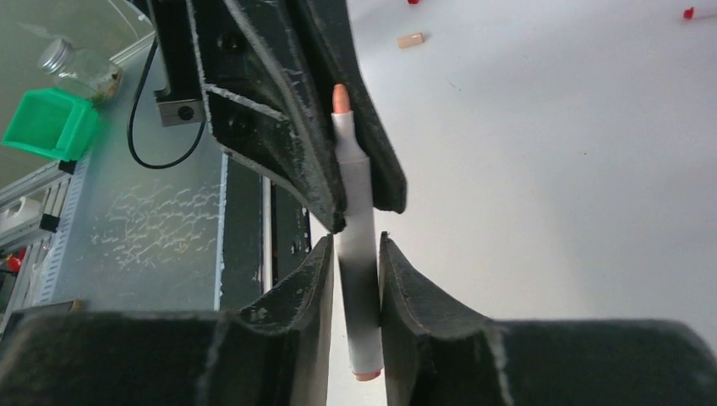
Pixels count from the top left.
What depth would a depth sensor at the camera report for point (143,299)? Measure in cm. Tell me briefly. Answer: Looking through the camera, point (143,299) is about 47.2 cm away.
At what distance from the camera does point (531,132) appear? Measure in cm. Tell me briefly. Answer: The image puts point (531,132) at a depth of 34.3 cm.
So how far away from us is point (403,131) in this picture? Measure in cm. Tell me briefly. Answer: The depth at point (403,131) is 40.5 cm.
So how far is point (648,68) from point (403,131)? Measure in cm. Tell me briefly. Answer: The distance of point (648,68) from point (403,131) is about 22.8 cm.
